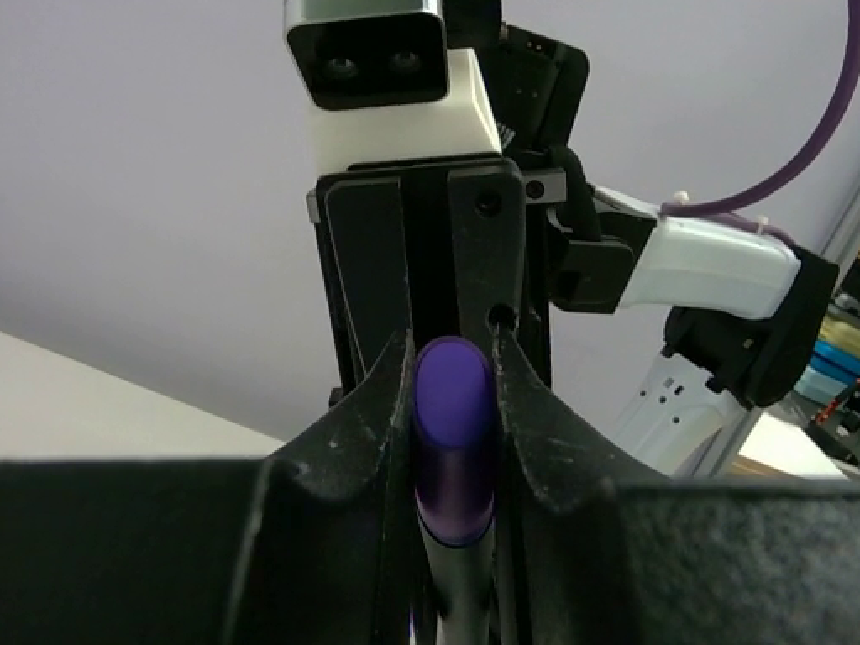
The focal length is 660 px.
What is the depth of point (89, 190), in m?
0.77
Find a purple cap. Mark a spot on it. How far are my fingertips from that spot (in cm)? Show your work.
Where the fingertips would meet: at (453, 346), depth ≈ 14.9 cm
Purple cap: at (454, 377), depth ≈ 11.5 cm
Ahead = object depth - fingertip depth = 11.5 - 14.9 = -3.4 cm
Right of the fingertips ≈ 0.0 cm
Down from the fingertips ≈ 0.1 cm
Distance = √(ahead² + right² + down²) = √((-3.4)² + 0.0² + 0.1²) = 3.4 cm
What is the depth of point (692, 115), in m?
0.73
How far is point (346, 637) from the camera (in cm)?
6.2
